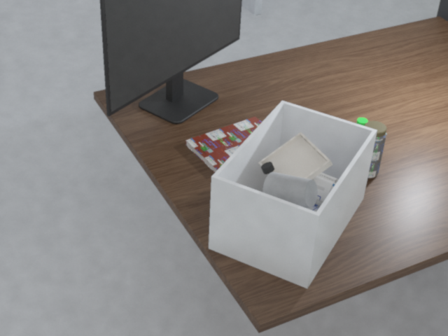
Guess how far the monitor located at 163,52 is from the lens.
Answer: 2.13 m
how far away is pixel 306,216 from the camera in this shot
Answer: 1.58 m
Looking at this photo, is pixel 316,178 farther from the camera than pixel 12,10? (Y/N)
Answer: N
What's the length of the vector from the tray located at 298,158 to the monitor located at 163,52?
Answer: 0.59 m
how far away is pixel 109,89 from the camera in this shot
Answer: 2.00 m
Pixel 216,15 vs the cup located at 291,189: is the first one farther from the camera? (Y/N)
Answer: Y
